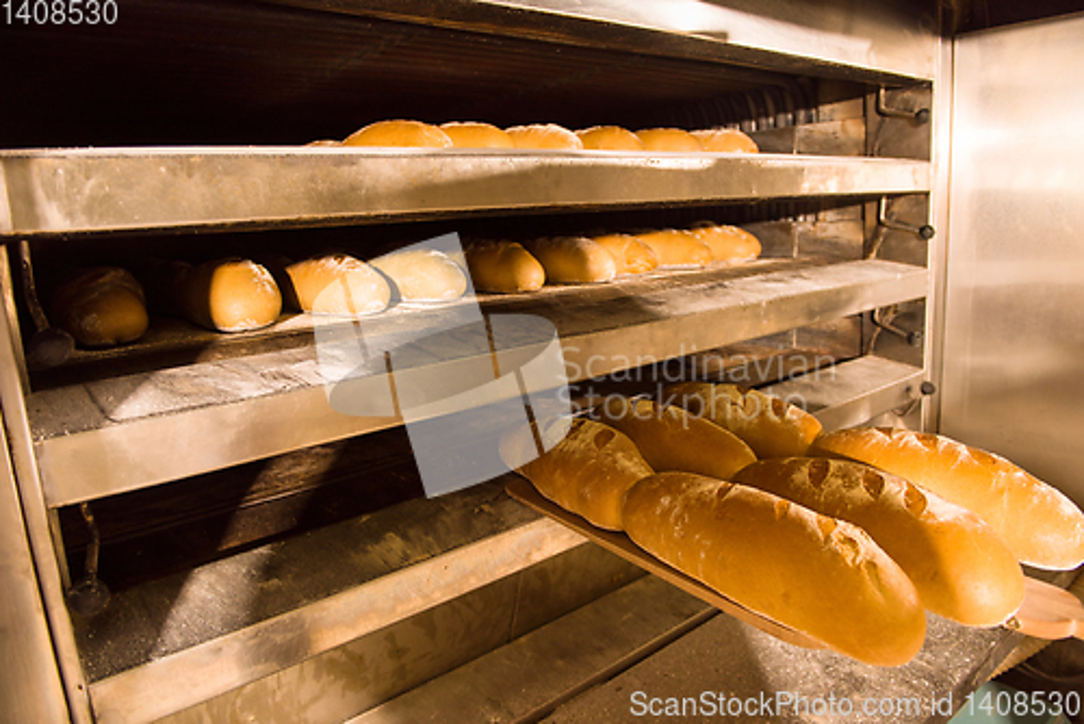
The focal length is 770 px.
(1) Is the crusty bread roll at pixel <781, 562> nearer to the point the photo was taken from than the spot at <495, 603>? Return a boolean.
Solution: True
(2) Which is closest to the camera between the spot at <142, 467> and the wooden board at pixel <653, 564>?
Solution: It looks like the spot at <142, 467> is nearer.
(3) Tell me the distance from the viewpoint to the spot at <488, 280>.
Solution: 115.1 centimetres, roughly.
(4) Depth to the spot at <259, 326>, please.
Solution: Around 91.8 centimetres.
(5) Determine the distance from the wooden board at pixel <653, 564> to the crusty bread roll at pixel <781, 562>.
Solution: It's about 14.1 centimetres.
